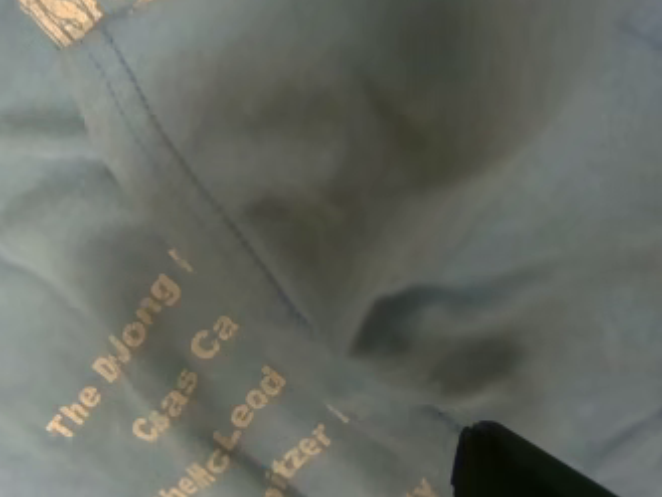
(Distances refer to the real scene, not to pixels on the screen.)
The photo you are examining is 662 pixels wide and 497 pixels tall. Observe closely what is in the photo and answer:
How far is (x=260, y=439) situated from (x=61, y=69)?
11.8 centimetres

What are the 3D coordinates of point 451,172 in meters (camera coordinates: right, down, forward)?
(0.029, -0.019, 0.168)

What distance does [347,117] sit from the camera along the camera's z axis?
0.163 metres

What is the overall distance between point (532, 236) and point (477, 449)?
9.0cm

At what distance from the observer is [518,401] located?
0.622 feet

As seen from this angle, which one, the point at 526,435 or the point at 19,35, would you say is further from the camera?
the point at 526,435

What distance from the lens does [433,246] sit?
0.572 feet

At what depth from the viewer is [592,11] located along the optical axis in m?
0.157

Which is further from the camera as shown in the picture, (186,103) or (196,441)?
(196,441)

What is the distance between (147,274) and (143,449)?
5.7cm

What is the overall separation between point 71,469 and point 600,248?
162mm

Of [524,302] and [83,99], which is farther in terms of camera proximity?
[524,302]

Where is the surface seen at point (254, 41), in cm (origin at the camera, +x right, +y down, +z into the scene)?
(-1.9, -5.0, 15.5)

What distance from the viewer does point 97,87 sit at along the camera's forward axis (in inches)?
6.18

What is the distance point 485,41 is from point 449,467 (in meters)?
0.116

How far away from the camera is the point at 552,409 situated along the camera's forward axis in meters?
0.191

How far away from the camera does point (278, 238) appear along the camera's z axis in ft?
0.565

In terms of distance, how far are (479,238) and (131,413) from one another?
4.31 inches

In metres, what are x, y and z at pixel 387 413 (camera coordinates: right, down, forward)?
(0.015, 0.046, 0.190)

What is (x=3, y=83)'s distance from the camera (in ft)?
0.510

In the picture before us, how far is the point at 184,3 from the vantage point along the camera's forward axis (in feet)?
0.497
